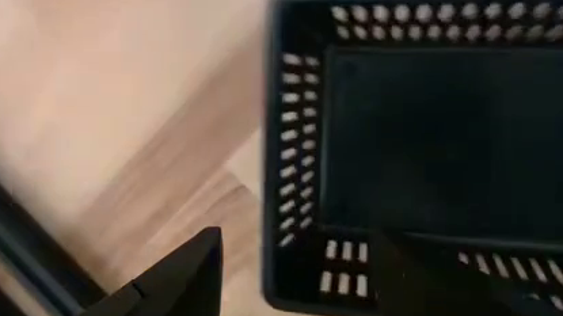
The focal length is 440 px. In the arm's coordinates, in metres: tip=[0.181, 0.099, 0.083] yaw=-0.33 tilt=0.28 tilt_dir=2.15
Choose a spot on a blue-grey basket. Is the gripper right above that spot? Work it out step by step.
Blue-grey basket: at (467, 137)
Spot straight below the gripper: (324, 175)
Gap right in the picture ≈ 0.060 m
Gap up in the picture ≈ 0.019 m
Picture right, in the arm's axes = (cos(yaw), sin(yaw)) = (cos(-0.33), sin(-0.33)) = (0.946, -0.324)
Picture up, in the arm's axes = (-sin(yaw), cos(yaw)) = (0.324, 0.946)
Move = gap right * picture right + gap up * picture up = 0.060 * (0.946, -0.324) + 0.019 * (0.324, 0.946) = (0.063, -0.001) m
Target = tip + move = (0.181, 0.099) + (0.063, -0.001) = (0.244, 0.098) m
Length of the move = sqrt(0.063^2 + (-0.001)^2) = 0.063 m
Lined up (within 0.02 m)? 0.063 >= 0.02, so no
